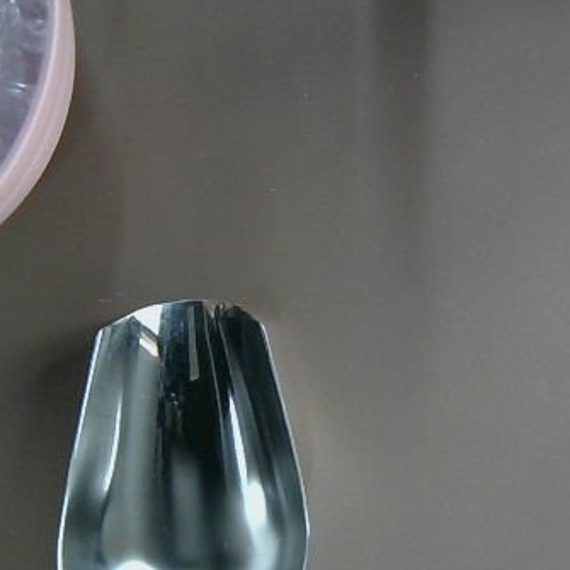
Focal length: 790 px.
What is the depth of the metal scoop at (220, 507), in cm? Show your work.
Real size ≈ 9.6 cm
Opposite edges: (67, 483), (307, 521)
Size in the image = √((307 − 67)² + (521 − 483)²) = 243 px
Depth = focal length × real size ÷ size in the image = 790 × 9.6 ÷ 243 = 31.2 cm
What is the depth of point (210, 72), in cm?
35.0
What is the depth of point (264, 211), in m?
0.35
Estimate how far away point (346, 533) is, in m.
0.35
